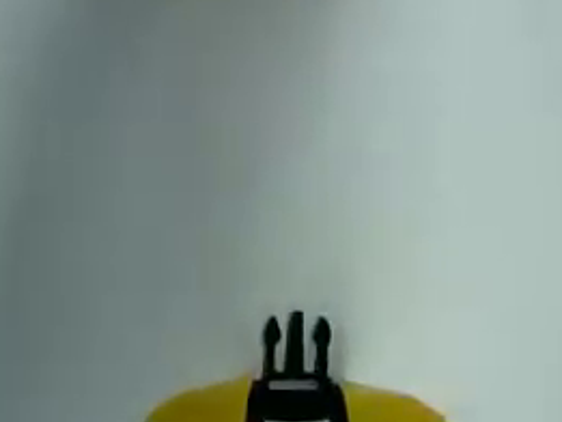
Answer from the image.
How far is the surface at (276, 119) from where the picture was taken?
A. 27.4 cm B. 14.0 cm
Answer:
B.
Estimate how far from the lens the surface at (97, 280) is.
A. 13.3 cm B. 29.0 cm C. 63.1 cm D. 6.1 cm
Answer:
A.
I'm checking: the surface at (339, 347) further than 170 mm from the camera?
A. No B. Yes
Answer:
A.
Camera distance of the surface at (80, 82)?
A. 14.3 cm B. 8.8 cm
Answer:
A.
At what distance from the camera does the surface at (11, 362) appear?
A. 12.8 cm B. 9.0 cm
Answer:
A.
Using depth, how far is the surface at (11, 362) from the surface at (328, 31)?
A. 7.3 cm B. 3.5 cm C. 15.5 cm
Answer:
C.
